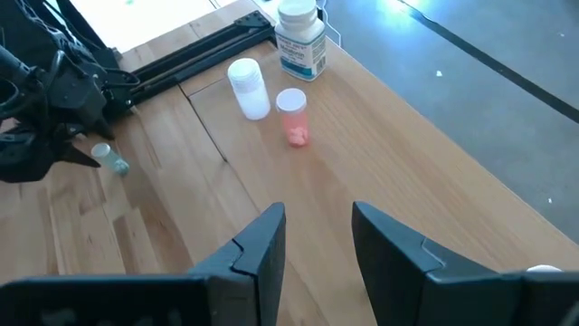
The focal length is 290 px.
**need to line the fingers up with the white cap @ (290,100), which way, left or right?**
left

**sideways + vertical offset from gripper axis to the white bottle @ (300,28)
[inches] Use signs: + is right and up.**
(-0.3, +3.1)

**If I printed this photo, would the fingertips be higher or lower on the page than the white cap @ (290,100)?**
lower

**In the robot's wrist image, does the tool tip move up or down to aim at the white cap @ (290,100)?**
up

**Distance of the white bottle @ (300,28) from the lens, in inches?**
11.8

